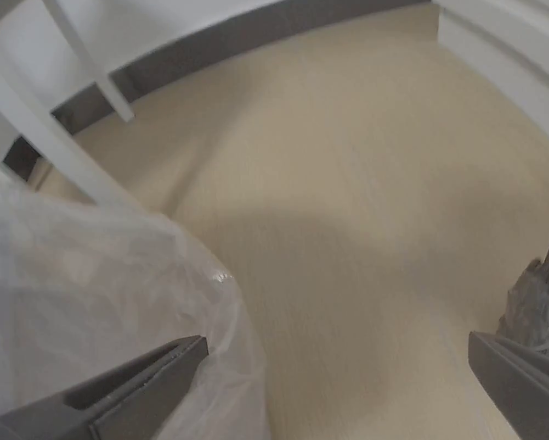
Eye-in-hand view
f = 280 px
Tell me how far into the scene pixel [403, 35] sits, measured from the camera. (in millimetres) 479 mm
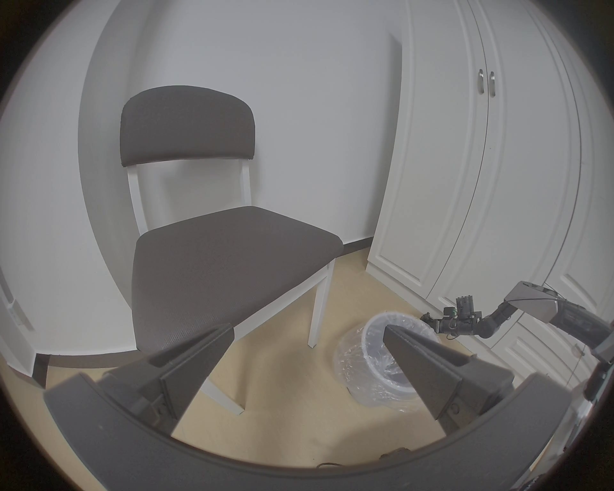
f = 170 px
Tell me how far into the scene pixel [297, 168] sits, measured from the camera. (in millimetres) 694 mm
